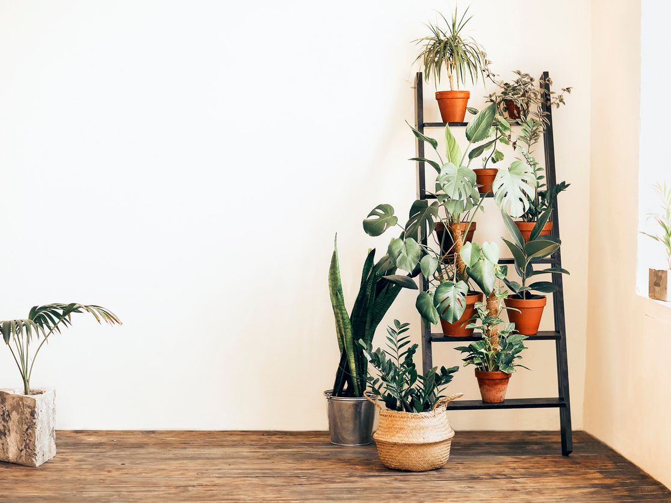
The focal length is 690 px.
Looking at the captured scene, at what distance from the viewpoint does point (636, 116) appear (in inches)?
122

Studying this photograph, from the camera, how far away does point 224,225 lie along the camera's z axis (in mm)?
3604

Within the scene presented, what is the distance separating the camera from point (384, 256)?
3356 mm

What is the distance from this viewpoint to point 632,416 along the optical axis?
3.14m

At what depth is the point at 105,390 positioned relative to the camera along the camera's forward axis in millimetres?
3628

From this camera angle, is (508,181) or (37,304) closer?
(508,181)

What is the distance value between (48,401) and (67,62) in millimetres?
1695

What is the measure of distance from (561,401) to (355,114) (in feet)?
5.72

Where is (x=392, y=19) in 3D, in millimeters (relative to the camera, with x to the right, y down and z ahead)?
(290, -1189, 3549)

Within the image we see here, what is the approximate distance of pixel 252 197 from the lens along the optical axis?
3.60 meters

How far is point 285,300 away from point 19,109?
1680 mm

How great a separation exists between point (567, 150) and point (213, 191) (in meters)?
1.85

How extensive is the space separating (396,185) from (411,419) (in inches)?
49.2

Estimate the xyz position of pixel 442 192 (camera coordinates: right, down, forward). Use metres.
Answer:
(0.58, -0.32, 3.75)

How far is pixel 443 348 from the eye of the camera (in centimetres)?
365

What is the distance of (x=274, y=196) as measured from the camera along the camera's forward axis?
11.8 ft

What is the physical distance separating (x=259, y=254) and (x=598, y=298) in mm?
1752

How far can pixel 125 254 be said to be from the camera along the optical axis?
11.8 feet

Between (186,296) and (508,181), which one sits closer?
(508,181)

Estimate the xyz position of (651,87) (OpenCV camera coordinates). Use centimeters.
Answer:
(140, -73, 307)
